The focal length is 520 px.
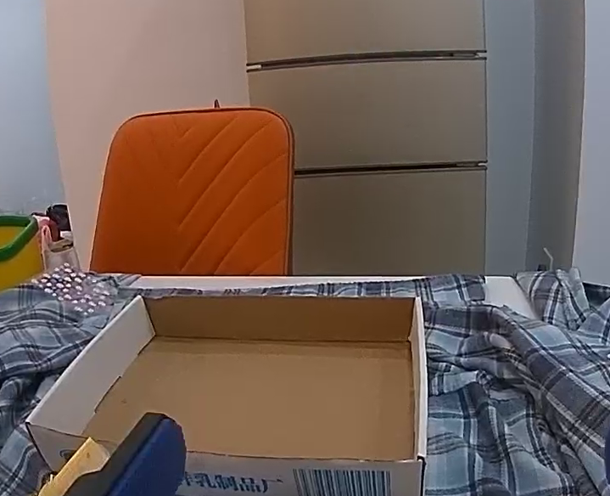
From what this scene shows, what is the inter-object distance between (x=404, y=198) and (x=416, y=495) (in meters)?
0.961

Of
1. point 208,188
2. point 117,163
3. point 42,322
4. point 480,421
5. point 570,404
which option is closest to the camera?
point 570,404

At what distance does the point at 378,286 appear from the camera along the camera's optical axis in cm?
52.9

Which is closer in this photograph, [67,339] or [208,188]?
[67,339]

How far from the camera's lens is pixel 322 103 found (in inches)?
43.93

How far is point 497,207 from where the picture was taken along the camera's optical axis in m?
1.665

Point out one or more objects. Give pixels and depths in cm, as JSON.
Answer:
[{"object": "blue plaid shirt", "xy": [523, 391], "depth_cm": 32.8}, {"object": "empty cardboard box", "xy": [260, 480], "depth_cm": 25.5}, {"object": "orange chair", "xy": [199, 197], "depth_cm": 66.6}]

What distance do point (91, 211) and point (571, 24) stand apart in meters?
1.727

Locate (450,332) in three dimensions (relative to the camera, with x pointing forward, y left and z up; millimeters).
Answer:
(419, -121, -71)

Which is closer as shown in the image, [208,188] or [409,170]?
[208,188]

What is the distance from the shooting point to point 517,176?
1.616m

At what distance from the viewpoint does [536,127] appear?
58.85 inches

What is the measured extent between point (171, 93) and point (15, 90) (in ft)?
6.549

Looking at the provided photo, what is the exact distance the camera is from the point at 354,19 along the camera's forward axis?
104.3 centimetres

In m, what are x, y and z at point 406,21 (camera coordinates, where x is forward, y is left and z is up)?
(1.025, -0.202, 0.485)

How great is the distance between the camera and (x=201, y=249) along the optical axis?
0.673m

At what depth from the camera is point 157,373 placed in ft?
1.327

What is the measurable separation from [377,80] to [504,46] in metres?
0.681
